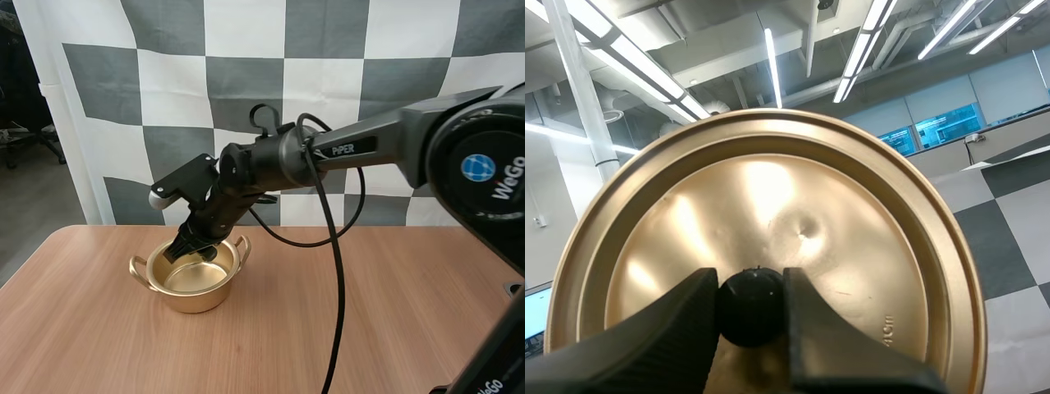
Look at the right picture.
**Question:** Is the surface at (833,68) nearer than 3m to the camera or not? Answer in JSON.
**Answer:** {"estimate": false}

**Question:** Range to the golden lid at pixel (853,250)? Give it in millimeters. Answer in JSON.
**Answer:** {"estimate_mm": 149}

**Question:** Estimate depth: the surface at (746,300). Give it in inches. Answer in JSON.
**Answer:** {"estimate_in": 5}

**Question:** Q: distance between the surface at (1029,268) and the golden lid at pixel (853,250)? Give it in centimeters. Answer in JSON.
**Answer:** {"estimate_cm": 58}

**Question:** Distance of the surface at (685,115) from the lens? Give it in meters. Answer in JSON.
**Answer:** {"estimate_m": 3.58}

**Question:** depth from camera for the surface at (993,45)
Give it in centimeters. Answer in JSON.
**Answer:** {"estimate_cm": 532}

